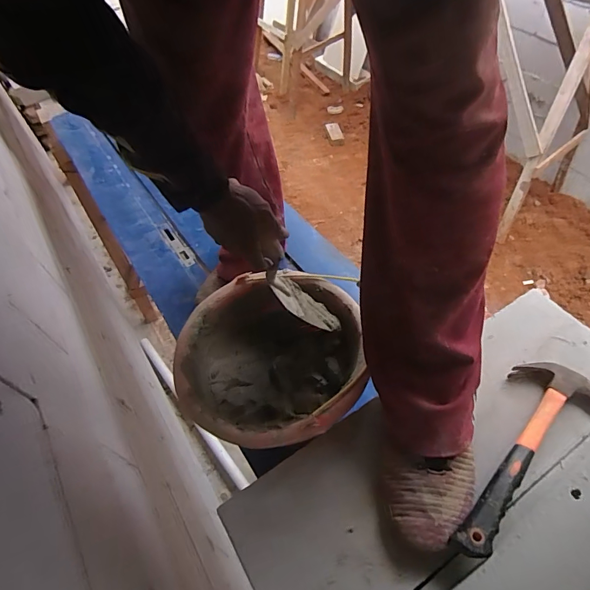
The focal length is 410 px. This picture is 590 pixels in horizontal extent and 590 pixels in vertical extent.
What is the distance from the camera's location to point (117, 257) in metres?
2.061

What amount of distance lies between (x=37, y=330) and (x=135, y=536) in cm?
42.6

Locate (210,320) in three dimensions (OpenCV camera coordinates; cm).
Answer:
(-13.7, 4.2, 66.9)

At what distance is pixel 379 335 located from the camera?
525mm

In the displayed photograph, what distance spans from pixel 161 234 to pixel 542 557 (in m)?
0.998

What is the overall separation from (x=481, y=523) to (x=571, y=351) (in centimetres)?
31.5

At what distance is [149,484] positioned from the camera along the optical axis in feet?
3.170

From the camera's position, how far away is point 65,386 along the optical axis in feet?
2.534

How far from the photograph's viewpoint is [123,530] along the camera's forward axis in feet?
2.174

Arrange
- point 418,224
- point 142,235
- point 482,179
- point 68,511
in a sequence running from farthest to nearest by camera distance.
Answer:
point 142,235 > point 68,511 > point 418,224 > point 482,179

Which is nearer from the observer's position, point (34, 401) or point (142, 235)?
point (34, 401)

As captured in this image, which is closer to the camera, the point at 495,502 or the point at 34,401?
the point at 495,502

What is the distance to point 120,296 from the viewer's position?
2.649m

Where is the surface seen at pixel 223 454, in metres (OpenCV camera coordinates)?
(-0.332, 0.743, 1.911)

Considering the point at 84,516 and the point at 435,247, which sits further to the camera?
the point at 84,516

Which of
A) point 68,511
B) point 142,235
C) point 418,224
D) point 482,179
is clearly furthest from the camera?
point 142,235

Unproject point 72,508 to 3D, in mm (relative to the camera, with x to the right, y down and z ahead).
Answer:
(-296, 283, 545)

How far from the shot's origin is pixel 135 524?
0.728 m

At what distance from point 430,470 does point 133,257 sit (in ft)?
2.789

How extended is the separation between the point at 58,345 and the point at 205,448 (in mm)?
1339

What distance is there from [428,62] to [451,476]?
1.430ft

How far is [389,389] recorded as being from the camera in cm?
51.6

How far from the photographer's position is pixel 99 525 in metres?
0.597
